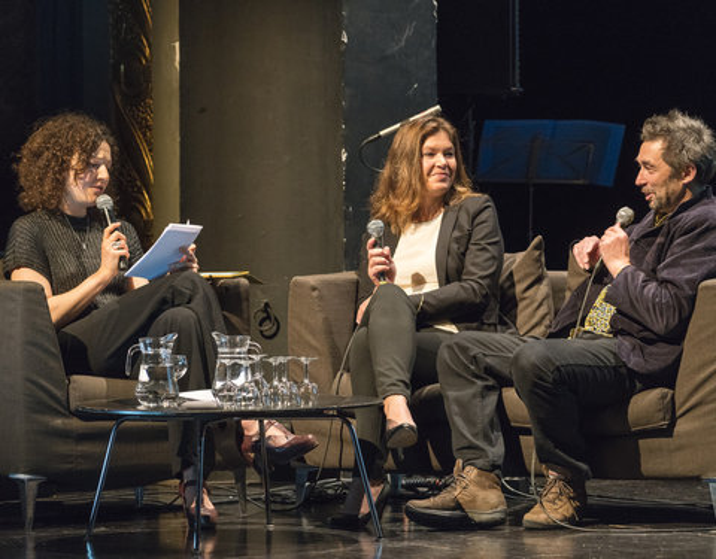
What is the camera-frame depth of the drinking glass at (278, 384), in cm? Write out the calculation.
Edges: (278, 356), (279, 407)
True span across the line of sight ≈ 12.6 cm
Span in the image = √((279 − 278)² + (407 − 356)²) = 51 px
Focal length ≈ 2320 px
Distance = focal length × true span / span in the image = 2320 × 12.6 / 51 = 573.2 cm
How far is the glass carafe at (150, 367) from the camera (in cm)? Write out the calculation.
Edges: (150, 337), (150, 408)
True span across the line of sight ≈ 17.9 cm
Span in the image = 408 − 337 = 71 px
Distance = focal length × true span / span in the image = 2320 × 17.9 / 71 = 584.9 cm
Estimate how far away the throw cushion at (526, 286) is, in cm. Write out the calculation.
Edges: (537, 235), (534, 337)
True span across the line of sight ≈ 33.1 cm
Span in the image = √((537 − 534)² + (337 − 235)²) = 102 px
Distance = focal length × true span / span in the image = 2320 × 33.1 / 102 = 752.9 cm
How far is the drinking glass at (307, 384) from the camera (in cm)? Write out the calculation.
Edges: (306, 356), (308, 405)
True span across the line of sight ≈ 12.3 cm
Span in the image = √((308 − 306)² + (405 − 356)²) = 49 px
Distance = focal length × true span / span in the image = 2320 × 12.3 / 49 = 582.4 cm
